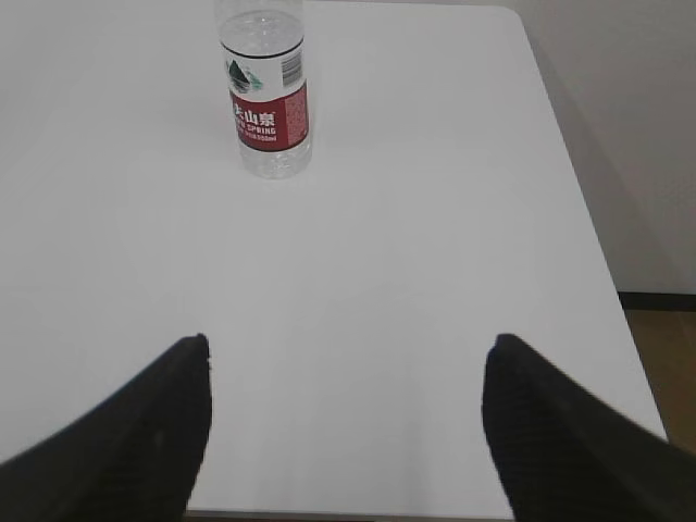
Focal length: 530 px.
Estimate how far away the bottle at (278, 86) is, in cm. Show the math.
True span ≈ 6.2 cm
Opposite edges: (228, 90), (307, 84)
Span in the image = √((307 - 228)² + (90 - 84)²) = 79 px
Distance = focal length × true span / span in the image = 530 × 6.2 / 79 = 41.6 cm
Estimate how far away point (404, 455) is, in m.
0.33
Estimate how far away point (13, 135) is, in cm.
50.3
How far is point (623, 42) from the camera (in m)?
0.70
